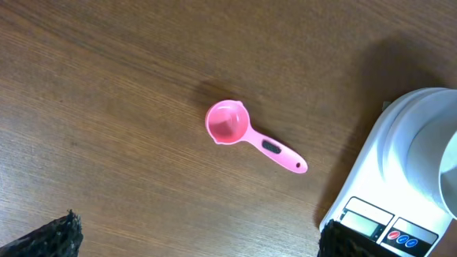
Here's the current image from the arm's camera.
Which is closer to the fingertips of the gripper in this image, the blue MODE button at pixel (402, 240) or the scale at pixel (380, 207)?
Answer:
The scale
Compared to the scoop at pixel (230, 129), does the blue MODE button at pixel (402, 240) lie to the left or the right in this wrist-camera image?
Answer:
Right
Would a 11 in advance along the gripper axis move the fingertips beyond the level of the scoop at pixel (230, 129)? Yes or no?
Answer:
Yes
